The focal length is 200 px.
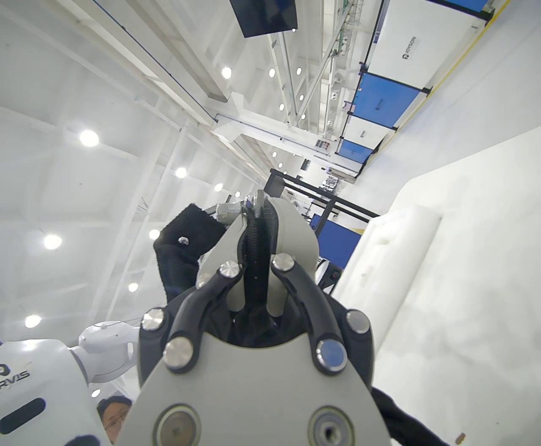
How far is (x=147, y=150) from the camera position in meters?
3.651

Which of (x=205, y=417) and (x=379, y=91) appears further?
(x=379, y=91)

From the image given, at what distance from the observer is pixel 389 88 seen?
9.187 feet

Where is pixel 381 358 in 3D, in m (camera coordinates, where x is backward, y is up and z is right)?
(-0.276, -0.212, 0.164)

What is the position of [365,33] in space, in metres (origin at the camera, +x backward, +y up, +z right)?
(-4.067, 3.793, 2.083)

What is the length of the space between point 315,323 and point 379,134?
4182 mm

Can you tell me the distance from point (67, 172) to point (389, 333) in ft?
12.904

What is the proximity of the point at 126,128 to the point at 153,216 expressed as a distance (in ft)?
5.635

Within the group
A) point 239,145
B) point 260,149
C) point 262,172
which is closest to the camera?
point 239,145

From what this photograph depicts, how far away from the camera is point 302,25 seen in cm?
433.2

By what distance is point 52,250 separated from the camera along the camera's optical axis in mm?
2728

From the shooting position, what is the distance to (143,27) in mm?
2782

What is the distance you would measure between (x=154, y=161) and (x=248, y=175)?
9.382 feet

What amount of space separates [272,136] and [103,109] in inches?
111.54

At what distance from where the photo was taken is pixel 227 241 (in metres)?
0.103

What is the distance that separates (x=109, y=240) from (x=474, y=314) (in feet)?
14.592

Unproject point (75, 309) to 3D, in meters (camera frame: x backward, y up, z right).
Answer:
(-3.189, -1.684, -3.283)

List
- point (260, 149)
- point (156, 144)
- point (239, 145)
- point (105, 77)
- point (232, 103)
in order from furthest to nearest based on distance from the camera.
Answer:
point (260, 149)
point (239, 145)
point (232, 103)
point (156, 144)
point (105, 77)

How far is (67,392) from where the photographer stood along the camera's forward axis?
0.296m

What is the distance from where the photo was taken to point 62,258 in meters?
2.868

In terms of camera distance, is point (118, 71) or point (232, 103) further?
point (232, 103)

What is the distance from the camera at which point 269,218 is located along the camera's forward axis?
0.368 ft
